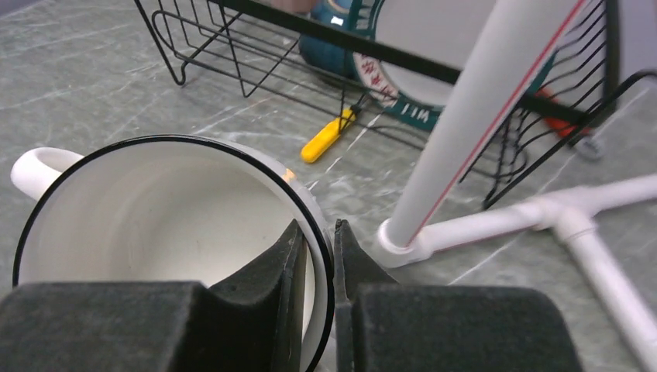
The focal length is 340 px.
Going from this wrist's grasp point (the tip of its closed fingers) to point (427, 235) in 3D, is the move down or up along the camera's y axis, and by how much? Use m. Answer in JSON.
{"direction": "down", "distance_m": 0.026}

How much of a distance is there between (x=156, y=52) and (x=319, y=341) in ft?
1.517

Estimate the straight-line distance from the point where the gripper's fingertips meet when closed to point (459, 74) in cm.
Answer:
15.5

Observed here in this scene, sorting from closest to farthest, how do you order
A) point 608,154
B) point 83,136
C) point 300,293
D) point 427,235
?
point 300,293, point 427,235, point 83,136, point 608,154

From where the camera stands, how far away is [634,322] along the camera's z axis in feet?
0.918

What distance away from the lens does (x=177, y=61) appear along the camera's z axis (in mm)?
441

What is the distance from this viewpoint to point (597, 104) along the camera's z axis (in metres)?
0.223

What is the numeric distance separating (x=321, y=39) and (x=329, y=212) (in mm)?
161

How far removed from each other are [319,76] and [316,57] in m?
0.041

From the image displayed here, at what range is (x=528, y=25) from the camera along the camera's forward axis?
10.7cm

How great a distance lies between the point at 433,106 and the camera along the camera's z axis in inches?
15.46

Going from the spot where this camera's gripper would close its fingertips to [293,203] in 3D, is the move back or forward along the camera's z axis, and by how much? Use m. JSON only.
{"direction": "back", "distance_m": 0.032}

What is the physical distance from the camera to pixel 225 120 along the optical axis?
39.3cm

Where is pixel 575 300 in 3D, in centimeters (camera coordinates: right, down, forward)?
(22.3, 10.7, 30.8)

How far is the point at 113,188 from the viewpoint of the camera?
0.431 feet

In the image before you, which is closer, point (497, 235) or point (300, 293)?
point (300, 293)

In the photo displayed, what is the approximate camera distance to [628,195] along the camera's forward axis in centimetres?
34.9

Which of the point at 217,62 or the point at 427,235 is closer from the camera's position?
the point at 427,235

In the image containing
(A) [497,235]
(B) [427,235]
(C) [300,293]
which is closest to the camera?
(C) [300,293]

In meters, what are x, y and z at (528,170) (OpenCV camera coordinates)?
(0.162, -0.011, 0.278)

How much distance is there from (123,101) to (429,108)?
0.363 m

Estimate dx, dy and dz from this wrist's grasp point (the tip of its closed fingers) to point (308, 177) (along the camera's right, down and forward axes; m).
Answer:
(-0.022, -0.027, 0.210)

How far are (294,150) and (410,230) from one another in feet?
0.592

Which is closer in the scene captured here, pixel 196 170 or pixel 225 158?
pixel 225 158

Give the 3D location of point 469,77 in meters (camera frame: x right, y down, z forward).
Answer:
(0.054, -0.043, 0.134)

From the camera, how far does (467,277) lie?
1.025 ft

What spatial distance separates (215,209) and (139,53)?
15.71 inches
